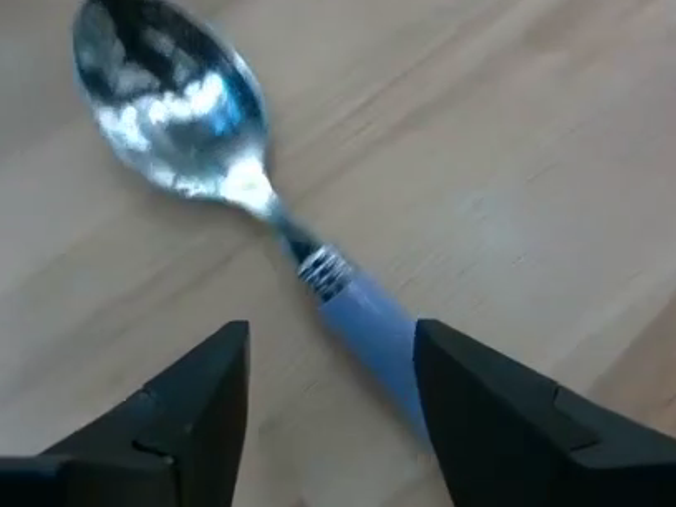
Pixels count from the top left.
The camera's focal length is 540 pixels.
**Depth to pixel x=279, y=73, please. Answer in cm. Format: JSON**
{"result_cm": 12.8}

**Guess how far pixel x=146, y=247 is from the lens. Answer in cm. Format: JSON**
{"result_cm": 11.9}

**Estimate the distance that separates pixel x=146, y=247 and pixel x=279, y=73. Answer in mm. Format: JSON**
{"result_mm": 52}

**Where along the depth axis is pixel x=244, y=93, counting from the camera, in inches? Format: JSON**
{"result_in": 4.7}

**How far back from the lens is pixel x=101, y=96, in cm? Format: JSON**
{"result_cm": 11.5}

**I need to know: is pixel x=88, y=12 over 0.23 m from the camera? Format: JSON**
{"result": false}

